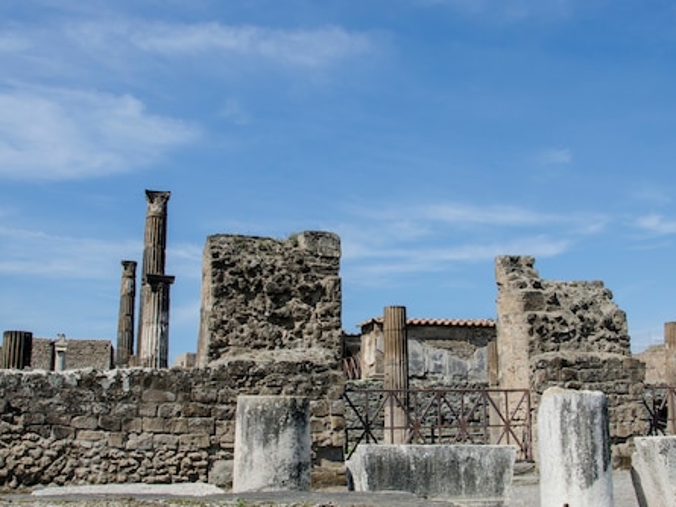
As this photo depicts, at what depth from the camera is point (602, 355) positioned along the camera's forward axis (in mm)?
14884

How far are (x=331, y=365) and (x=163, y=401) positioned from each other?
2358 millimetres

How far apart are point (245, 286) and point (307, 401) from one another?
293 cm

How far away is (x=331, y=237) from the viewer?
44.7 ft

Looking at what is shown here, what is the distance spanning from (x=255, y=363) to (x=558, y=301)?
5.76 m

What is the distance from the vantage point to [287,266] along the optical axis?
522 inches

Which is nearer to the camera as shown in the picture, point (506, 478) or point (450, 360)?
point (506, 478)

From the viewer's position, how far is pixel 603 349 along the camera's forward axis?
598 inches

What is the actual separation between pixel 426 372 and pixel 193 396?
23.9 meters

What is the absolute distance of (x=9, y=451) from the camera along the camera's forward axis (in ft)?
37.2

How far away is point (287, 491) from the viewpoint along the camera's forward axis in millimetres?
9885

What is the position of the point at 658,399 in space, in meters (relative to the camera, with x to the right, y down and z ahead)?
(8.32, 3.81, 23.04)

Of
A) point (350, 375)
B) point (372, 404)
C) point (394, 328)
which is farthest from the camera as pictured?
point (350, 375)

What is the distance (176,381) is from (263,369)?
116 centimetres

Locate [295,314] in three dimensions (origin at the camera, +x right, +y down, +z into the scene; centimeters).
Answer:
(-61, 90, 1319)

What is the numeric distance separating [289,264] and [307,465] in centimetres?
370

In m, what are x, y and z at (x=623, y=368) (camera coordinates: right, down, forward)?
(4.78, 1.92, 14.89)

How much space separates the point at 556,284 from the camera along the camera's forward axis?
15634 millimetres

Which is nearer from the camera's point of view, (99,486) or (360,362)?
(99,486)

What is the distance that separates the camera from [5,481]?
11.2 m

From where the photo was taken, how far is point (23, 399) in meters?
11.5

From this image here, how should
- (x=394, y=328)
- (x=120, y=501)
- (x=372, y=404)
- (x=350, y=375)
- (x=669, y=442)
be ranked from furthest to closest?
(x=350, y=375)
(x=372, y=404)
(x=394, y=328)
(x=669, y=442)
(x=120, y=501)

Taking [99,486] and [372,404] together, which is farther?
[372,404]
